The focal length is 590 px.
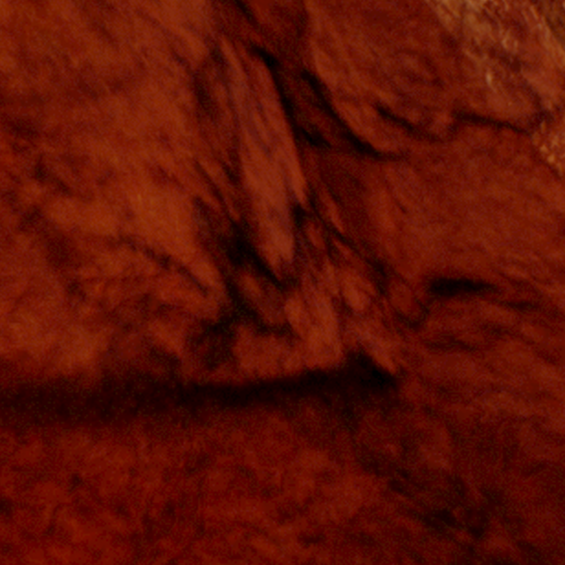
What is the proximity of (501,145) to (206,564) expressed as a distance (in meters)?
2.81

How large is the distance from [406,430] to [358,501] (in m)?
0.47

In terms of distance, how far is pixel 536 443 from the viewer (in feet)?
10.5

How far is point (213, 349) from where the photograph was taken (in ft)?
6.27

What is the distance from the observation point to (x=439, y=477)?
2.87 meters

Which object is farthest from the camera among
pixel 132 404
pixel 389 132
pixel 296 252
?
pixel 389 132

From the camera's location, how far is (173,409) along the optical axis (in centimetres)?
181

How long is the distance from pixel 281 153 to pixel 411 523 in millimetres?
1715

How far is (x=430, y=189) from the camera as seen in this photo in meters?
3.39

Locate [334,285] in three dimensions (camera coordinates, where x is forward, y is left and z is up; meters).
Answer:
(2.62, -0.20, -0.03)

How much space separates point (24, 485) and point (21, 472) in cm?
4

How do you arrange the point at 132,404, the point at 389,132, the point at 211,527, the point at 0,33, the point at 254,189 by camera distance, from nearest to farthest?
the point at 0,33 < the point at 132,404 < the point at 211,527 < the point at 254,189 < the point at 389,132

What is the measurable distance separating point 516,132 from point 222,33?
196 cm

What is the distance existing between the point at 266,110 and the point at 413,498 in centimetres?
182

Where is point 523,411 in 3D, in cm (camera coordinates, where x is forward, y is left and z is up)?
(320, -118, -68)

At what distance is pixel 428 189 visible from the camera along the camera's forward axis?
3383 millimetres

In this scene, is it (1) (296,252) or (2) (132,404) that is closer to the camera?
(2) (132,404)

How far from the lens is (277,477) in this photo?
215cm

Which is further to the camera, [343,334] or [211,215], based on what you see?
[343,334]

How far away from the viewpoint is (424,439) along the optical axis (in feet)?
9.63

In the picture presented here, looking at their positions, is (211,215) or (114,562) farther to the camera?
(211,215)

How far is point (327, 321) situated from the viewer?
2459 mm

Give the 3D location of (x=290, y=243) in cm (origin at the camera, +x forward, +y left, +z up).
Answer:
(240, -1, 14)
